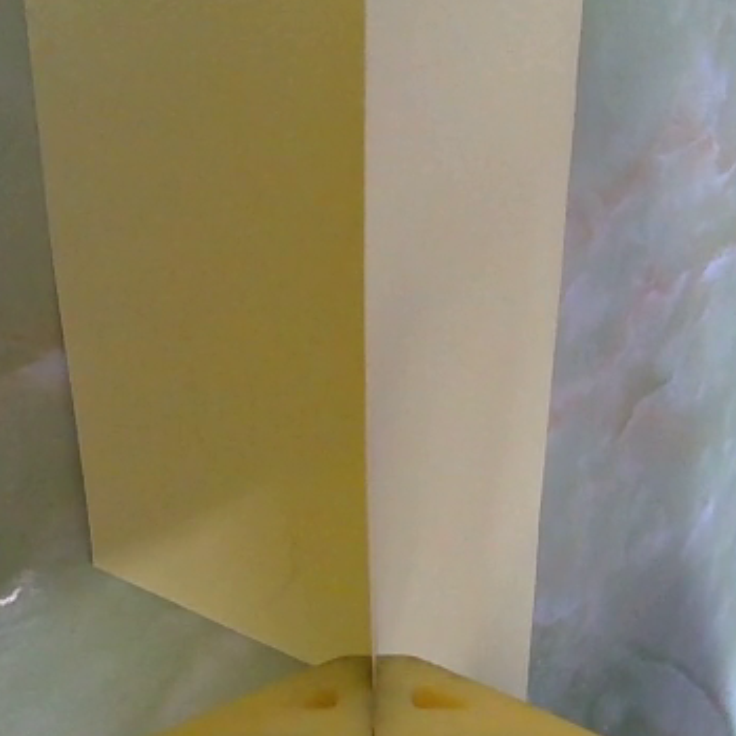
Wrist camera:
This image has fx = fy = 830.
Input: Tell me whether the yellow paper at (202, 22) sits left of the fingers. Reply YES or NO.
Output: YES
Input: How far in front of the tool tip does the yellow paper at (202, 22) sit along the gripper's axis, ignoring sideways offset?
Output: 0.5 inches
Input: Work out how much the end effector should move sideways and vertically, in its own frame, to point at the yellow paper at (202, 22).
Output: left by 0.6 inches, up by 2.6 inches
